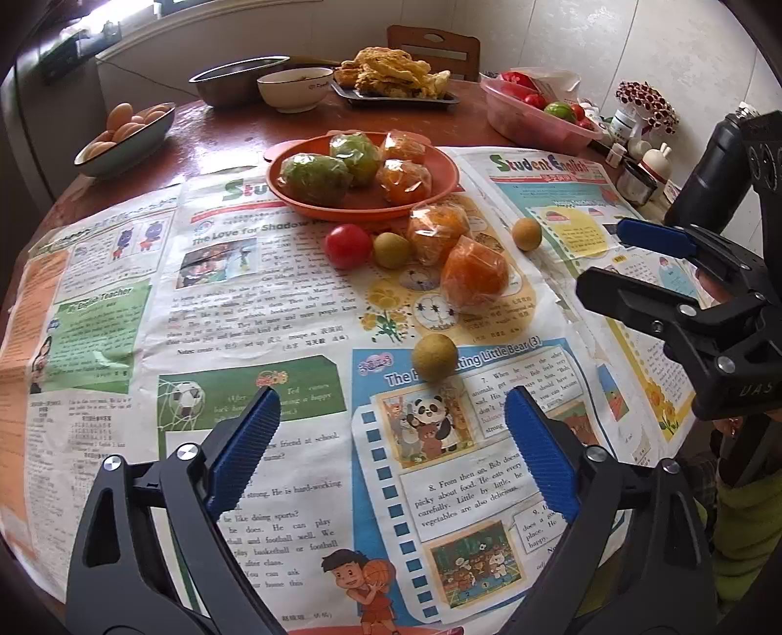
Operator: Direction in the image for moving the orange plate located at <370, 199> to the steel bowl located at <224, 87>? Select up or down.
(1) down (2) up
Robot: (2) up
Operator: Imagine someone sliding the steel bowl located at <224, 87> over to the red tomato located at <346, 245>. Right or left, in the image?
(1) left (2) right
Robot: (2) right
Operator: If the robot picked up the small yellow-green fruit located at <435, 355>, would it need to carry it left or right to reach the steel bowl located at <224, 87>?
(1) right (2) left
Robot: (2) left
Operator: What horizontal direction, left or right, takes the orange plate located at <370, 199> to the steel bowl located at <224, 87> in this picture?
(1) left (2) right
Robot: (1) left
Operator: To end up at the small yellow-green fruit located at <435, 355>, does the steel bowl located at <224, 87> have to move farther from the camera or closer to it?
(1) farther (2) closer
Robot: (2) closer
